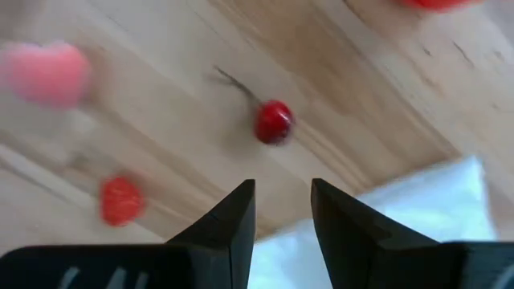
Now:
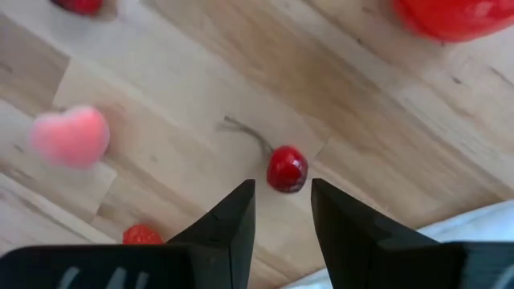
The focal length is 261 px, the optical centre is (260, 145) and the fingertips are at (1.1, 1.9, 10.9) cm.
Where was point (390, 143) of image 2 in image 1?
[366, 105]
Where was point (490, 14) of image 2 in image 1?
out of view
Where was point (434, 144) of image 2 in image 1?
[403, 108]
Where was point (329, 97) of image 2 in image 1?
[317, 57]
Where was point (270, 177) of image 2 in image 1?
[256, 132]
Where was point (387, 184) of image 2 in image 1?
[361, 143]
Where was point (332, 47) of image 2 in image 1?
[322, 7]
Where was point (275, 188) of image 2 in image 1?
[260, 141]
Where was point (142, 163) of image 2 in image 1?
[123, 111]
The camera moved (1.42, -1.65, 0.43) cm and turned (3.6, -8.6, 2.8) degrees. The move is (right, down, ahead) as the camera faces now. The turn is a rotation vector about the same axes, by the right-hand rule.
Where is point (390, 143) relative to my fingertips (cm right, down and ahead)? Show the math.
Same point in image 1: (366, 105)
Lens distortion: small
Without the rotation = (366, 105) rotated by (-3.6, 8.6, -2.8) degrees = (412, 113)
Shift in y = 113 − 143 = -30 px
Pixels from centre = 113 − 145 = -32 px
Depth = (focal length × move down − pixels from centre × move ahead) ÷ shift = (261 × (-1.65) − (-32) × 0.43) ÷ (-30) = (-430.65 − (-13.76)) ÷ (-30) = -416.89 ÷ (-30) = 13.9 cm
Right of the camera = (x − centre x) × depth ÷ focal length = (390 − 260) × 13.9 ÷ 261 = 6.9 cm
Down from the camera = (y − centre y) × depth ÷ focal length = (143 − 145) × 13.9 ÷ 261 = -0.1 cm
From the fingertips = (right, down, depth) − fingertips = (6.9, -0.1, 13.9) − (1.1, 1.9, 10.9) = (5.8, -2.0, 3.0) cm
Would closing now pinch that exact spot? no
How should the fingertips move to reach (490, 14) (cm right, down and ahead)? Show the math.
Same point in image 1: out of view, so can't triangulate
Estimated depth ≈ 9.1 cm
Right of the camera = (x − centre x) × depth ÷ focal length = (490 − 260) × 9.1 ÷ 261 = 8.0 cm
Down from the camera = (y − centre y) × depth ÷ focal length = (14 − 145) × 9.1 ÷ 261 = -4.6 cm
From the fingertips = (right, down, depth) − fingertips = (8.0, -4.6, 9.1) − (1.1, 1.9, 10.9) = (6.9, -6.5, -1.8) cm
Would closing now pinch that exact spot? no
